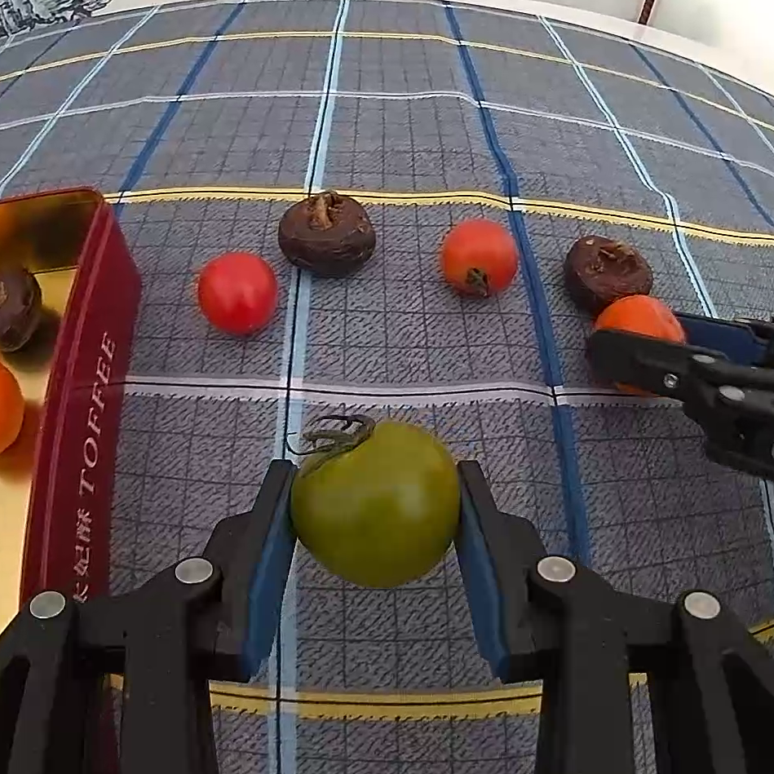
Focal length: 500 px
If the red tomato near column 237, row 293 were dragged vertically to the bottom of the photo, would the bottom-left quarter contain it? Yes.
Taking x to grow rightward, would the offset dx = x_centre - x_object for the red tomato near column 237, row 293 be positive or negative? Positive.
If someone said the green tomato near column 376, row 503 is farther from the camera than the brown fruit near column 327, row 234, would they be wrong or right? Wrong.
